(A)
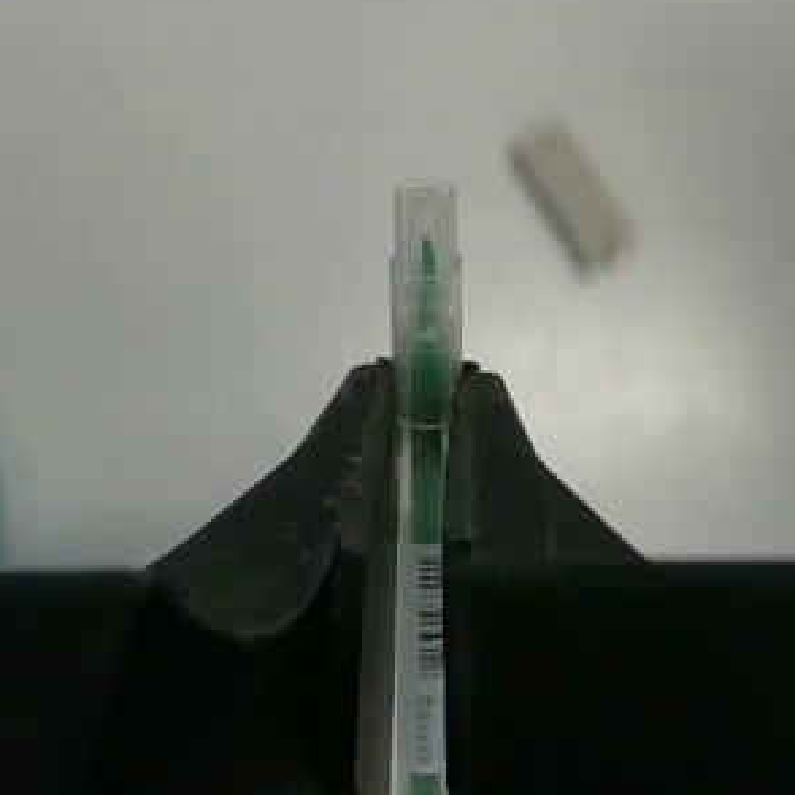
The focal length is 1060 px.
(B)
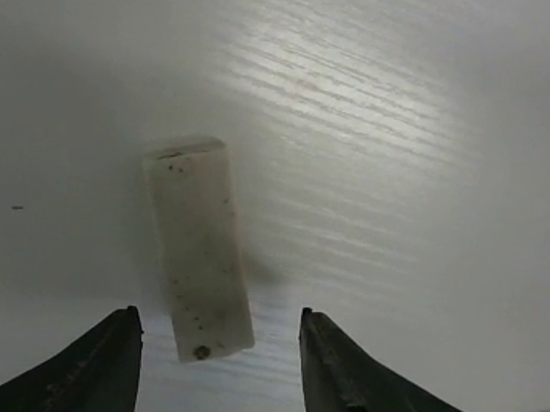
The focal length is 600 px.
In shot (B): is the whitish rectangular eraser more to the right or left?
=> Left.
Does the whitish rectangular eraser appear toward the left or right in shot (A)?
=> Right.
